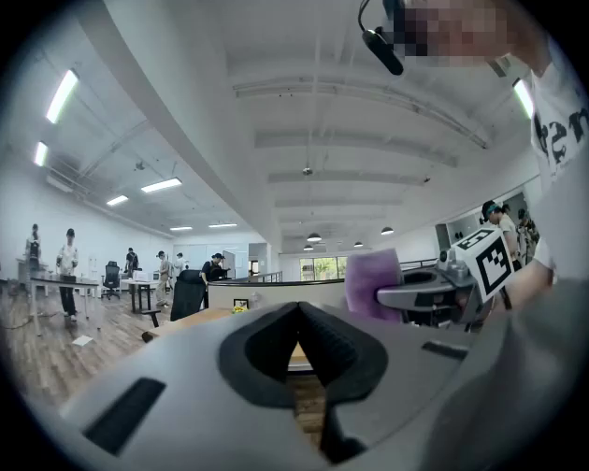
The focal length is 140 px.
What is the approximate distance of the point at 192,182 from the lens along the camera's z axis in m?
3.308

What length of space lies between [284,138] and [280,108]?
67.2cm

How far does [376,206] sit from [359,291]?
6.163 metres

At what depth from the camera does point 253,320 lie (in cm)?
7.8

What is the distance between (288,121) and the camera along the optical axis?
2.192 m

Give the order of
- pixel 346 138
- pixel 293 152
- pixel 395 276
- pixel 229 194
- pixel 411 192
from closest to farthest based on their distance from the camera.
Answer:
pixel 395 276
pixel 229 194
pixel 346 138
pixel 293 152
pixel 411 192

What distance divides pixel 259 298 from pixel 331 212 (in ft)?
16.307

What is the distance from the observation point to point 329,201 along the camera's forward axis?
4.941 m

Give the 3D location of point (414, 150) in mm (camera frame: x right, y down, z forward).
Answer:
(2979, -2103, 2523)

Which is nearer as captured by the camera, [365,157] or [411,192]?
[365,157]

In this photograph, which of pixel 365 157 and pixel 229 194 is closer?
pixel 229 194

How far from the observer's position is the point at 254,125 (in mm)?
2225

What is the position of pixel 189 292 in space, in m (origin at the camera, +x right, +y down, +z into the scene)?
(-1.255, 0.678, 1.391)

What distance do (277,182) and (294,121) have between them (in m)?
1.847

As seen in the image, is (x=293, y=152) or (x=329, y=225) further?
(x=329, y=225)

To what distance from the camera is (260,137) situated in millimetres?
2532

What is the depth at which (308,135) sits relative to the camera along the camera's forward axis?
250.5 cm

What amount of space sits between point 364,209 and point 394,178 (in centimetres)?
195.1

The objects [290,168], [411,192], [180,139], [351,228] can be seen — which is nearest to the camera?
[180,139]

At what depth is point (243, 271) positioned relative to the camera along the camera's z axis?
17.693 feet

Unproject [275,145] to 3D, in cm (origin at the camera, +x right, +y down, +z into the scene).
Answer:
(-39.6, -185.0, 257.5)

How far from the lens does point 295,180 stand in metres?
3.788

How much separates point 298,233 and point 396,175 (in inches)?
178.91
